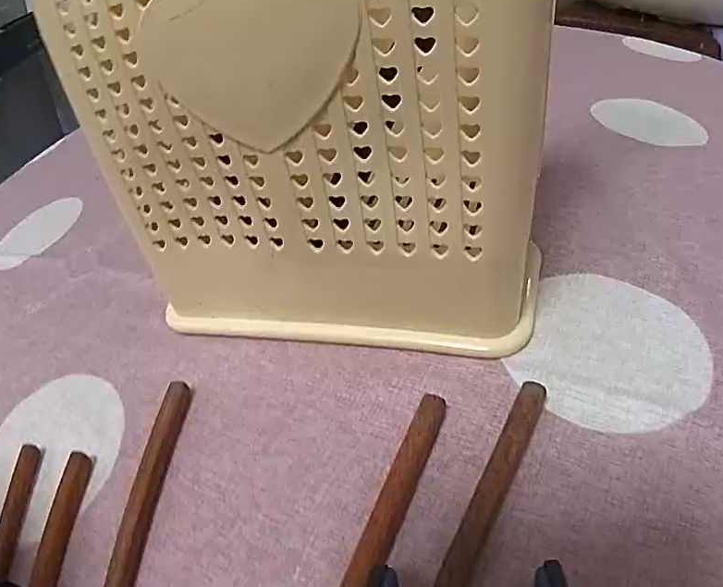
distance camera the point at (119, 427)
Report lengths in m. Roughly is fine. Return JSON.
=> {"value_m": 0.17}
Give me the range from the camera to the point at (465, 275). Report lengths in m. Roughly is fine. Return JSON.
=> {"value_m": 0.15}
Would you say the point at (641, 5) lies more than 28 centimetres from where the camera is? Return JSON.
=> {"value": true}
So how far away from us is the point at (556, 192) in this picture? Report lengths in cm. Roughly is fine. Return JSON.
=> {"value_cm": 24}
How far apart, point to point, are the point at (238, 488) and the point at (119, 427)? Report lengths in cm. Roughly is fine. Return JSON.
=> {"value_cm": 5}
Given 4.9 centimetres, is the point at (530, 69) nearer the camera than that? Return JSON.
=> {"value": false}
